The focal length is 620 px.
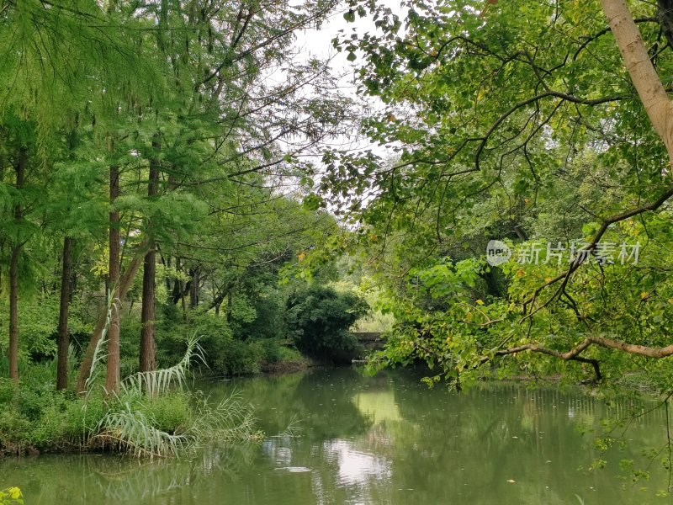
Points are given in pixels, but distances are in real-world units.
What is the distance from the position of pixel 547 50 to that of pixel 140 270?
14.1m

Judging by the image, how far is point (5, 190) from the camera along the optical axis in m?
4.70

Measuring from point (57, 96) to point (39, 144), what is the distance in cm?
32

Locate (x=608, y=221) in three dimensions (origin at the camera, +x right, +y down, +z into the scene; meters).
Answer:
(1.11, -0.13, 2.52)

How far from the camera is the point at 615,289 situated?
3.46 metres

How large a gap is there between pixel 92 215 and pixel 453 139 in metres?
4.58

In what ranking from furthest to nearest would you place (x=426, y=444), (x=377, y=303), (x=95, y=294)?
1. (x=95, y=294)
2. (x=426, y=444)
3. (x=377, y=303)

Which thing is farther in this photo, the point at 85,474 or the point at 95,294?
the point at 95,294

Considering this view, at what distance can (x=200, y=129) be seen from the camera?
22.4ft

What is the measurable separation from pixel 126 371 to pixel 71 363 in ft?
12.5

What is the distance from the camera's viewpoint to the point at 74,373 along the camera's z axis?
9.94 metres

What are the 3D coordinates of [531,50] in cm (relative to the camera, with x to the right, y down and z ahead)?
(124, -129, 393)

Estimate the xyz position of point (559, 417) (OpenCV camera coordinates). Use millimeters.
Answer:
(4095, 3016, 11344)

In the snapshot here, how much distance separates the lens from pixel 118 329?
27.1ft

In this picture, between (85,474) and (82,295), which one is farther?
(82,295)

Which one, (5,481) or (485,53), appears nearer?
(485,53)

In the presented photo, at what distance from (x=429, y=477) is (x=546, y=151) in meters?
4.57

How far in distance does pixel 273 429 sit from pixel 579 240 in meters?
7.79

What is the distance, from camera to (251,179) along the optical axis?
11.0m

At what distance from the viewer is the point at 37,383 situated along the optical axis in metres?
8.63

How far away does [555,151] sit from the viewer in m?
4.09

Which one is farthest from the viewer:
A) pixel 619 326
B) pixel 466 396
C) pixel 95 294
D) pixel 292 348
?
pixel 292 348

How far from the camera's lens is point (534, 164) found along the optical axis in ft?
12.4
